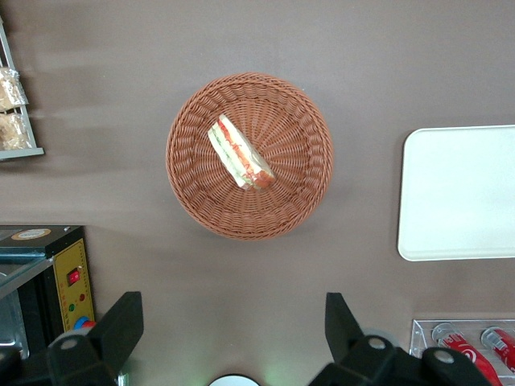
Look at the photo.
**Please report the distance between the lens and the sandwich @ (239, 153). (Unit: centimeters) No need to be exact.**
Approximately 50 cm

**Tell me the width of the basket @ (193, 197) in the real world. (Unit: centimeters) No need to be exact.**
Approximately 29 cm

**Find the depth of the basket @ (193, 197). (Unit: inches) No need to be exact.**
Approximately 23 in

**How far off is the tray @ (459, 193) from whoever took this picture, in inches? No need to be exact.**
Approximately 24 in

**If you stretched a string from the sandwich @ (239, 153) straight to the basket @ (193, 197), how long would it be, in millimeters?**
Approximately 145 mm

